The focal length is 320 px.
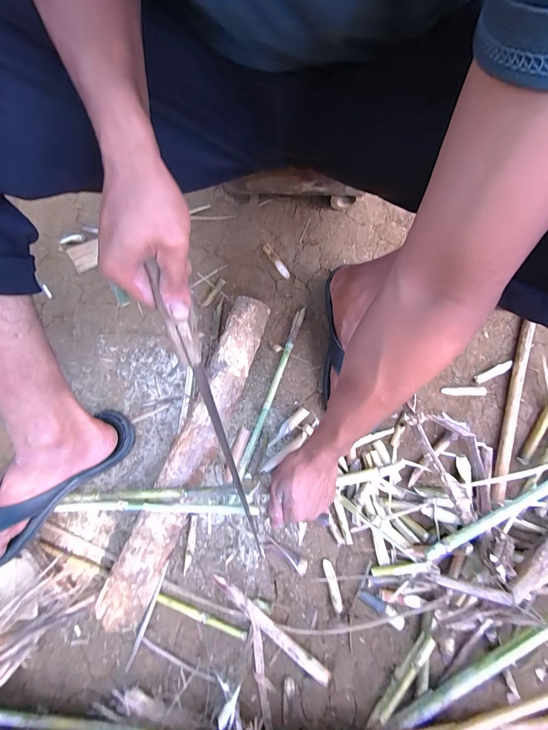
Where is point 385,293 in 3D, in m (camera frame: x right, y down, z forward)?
(0.094, -0.060, 0.271)

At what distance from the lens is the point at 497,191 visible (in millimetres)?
165

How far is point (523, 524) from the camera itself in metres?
0.499

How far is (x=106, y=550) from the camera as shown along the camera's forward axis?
49.9cm

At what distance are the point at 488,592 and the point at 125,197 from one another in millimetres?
574

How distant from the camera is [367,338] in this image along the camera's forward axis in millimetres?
294

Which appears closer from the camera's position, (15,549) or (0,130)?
(0,130)

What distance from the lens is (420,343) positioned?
0.257 metres

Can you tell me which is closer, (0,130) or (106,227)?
(106,227)

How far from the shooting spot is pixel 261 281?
1.934ft

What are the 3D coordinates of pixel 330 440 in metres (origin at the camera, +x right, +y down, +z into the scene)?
(0.063, 0.085, 0.363)

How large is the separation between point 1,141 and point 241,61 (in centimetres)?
24.1

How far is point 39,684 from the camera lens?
0.458m

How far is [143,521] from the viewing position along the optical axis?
450 millimetres

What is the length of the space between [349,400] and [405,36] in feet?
0.970

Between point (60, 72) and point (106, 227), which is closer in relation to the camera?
point (106, 227)

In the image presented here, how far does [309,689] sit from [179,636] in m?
0.196

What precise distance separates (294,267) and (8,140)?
40.2 cm

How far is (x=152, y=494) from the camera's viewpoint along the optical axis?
1.480 feet

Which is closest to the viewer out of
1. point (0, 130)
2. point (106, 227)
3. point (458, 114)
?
point (458, 114)

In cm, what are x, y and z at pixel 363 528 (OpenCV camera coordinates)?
(13.5, 24.5, 48.3)

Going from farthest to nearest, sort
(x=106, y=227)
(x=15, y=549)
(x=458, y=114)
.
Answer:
1. (x=15, y=549)
2. (x=106, y=227)
3. (x=458, y=114)

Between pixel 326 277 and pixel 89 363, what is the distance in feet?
1.456
